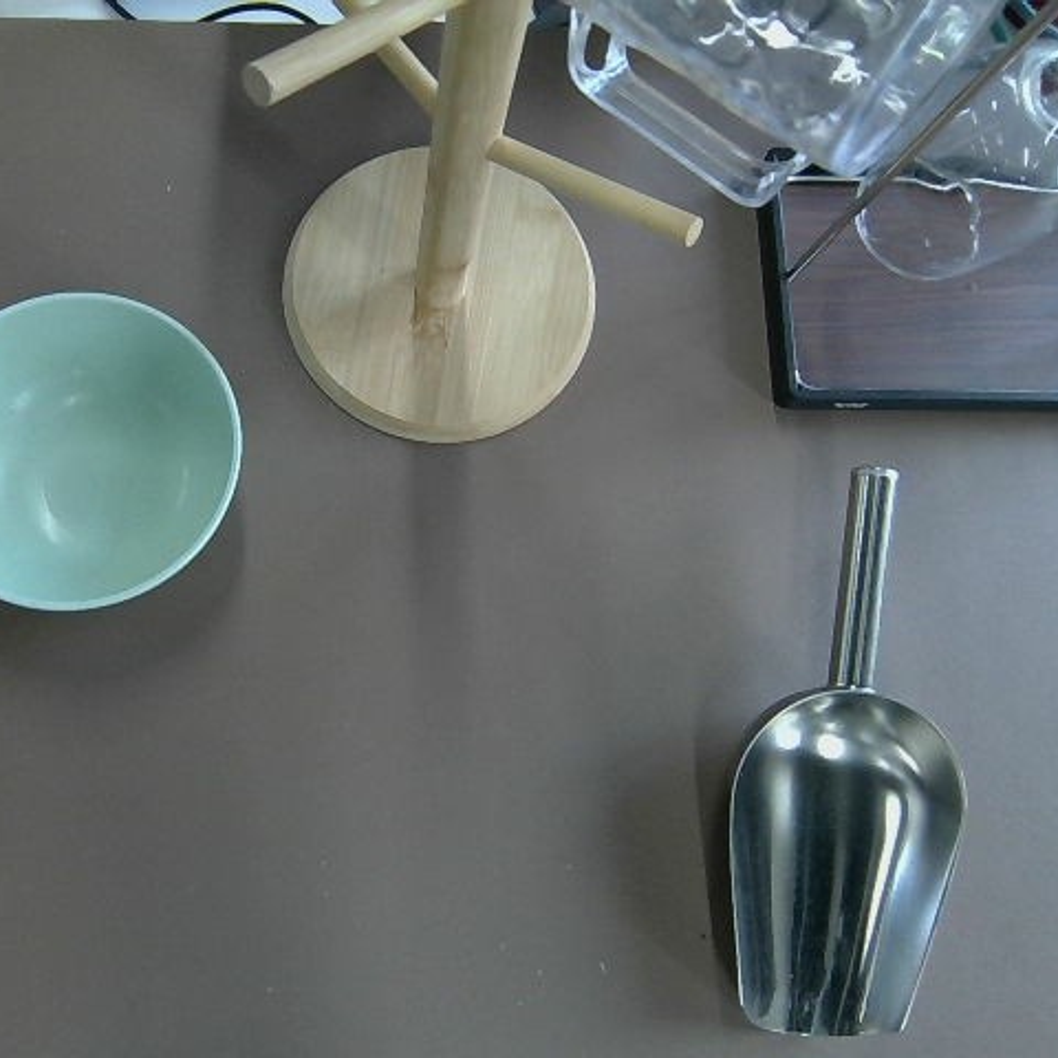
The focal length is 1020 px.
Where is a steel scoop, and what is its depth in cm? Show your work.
Position in the image: (849, 871)
Edge pixels: (748, 739), (958, 766)
Apparent size = √((958 - 748)² + (766 - 739)²) = 212 px
True size ≈ 8.5 cm
Distance = focal length × true size / apparent size = 1020 × 8.5 / 212 = 40.9 cm
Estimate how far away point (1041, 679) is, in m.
0.471
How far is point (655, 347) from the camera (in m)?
0.499
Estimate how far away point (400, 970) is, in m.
0.429
